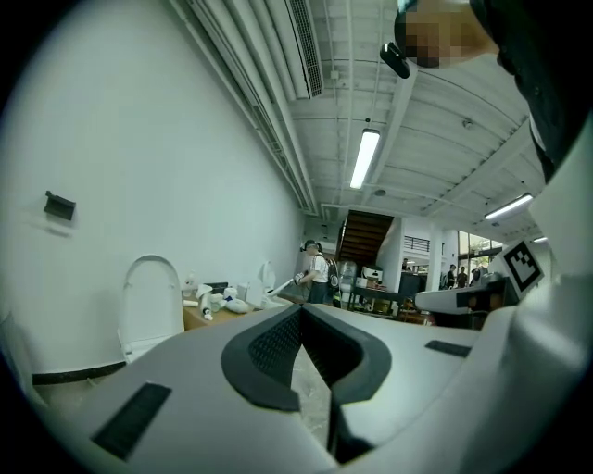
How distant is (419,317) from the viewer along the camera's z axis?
2.094 metres

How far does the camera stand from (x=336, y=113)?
1.344m

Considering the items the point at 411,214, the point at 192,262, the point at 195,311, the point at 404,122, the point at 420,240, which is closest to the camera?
the point at 195,311

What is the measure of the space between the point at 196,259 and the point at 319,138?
85.08 inches

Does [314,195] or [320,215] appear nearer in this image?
[314,195]

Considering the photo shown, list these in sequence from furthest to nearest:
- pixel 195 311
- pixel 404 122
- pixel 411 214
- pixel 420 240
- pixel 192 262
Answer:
pixel 420 240 → pixel 411 214 → pixel 404 122 → pixel 192 262 → pixel 195 311

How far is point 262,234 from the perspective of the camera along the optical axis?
212.7cm

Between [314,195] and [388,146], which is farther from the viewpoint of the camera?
[314,195]

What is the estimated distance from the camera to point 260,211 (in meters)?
1.976

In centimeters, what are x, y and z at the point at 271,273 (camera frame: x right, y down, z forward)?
(-47.6, 66.6, 238.1)

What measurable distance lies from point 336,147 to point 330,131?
304 mm

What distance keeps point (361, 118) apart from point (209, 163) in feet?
5.727

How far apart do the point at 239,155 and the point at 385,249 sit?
4.034 meters

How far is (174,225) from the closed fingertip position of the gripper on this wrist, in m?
1.172

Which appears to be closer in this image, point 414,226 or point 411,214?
point 411,214

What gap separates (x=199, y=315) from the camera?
28.24 inches

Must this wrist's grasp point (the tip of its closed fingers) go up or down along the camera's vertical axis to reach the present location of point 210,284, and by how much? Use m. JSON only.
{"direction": "down", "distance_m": 0.410}

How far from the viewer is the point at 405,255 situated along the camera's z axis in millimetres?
3341

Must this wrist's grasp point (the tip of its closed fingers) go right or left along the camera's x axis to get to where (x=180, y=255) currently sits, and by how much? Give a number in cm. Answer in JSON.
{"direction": "left", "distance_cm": 92.9}

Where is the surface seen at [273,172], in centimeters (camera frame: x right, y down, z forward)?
(-39.8, -103.4, 215.6)

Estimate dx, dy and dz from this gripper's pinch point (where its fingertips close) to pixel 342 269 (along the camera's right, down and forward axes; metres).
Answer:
(1.280, 0.946, 3.805)

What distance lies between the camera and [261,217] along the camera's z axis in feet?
6.642

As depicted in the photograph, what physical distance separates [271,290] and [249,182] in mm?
1721

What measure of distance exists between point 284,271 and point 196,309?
266.7cm

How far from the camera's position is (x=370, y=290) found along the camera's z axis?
242.1 centimetres

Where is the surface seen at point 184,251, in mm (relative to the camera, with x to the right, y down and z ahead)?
(-905, 126, 938)

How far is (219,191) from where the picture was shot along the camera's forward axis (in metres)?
1.197
